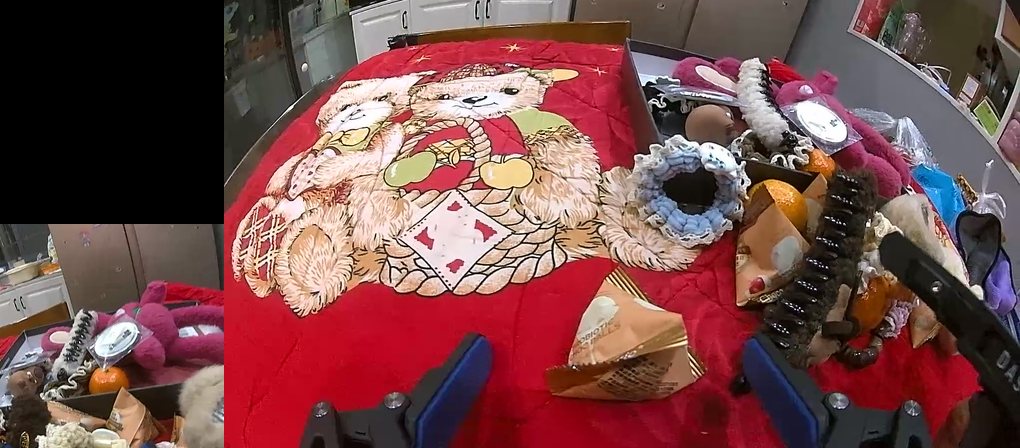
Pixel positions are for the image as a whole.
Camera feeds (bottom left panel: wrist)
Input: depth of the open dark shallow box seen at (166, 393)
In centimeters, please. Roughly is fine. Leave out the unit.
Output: 17
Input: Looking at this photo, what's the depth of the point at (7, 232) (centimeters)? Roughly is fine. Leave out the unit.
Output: 184
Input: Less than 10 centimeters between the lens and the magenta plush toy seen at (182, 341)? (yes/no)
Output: No.
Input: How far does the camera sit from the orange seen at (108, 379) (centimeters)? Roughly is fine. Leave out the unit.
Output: 20
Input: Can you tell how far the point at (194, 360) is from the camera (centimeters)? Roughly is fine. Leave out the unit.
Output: 24
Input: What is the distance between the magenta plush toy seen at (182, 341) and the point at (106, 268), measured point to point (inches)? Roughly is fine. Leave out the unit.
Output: 40
